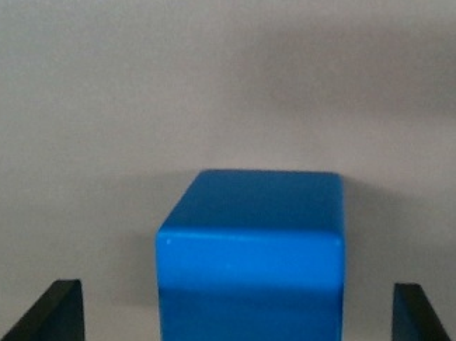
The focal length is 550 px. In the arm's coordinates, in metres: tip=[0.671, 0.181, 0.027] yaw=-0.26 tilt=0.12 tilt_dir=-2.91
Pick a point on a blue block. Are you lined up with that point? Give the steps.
Blue block: at (253, 279)
Where the gripper would land: (244, 298)
Error right in the picture ≈ 0.007 m
Error up in the picture ≈ 0.018 m
Picture right, in the arm's axes = (cos(yaw), sin(yaw)) = (cos(-0.26), sin(-0.26)) = (0.966, -0.257)
Picture up, in the arm's axes = (-sin(yaw), cos(yaw)) = (0.257, 0.966)
Move = error right · picture right + error up · picture up = 0.007 · (0.966, -0.257) + 0.018 · (0.257, 0.966) = (0.011, 0.016) m
Target = tip + move = (0.671, 0.181) + (0.011, 0.016) = (0.682, 0.197) m
Length of the move = √(0.011² + 0.016²) = 0.019 m
Lined up (within 0.02 m)? 0.019 < 0.02, so yes
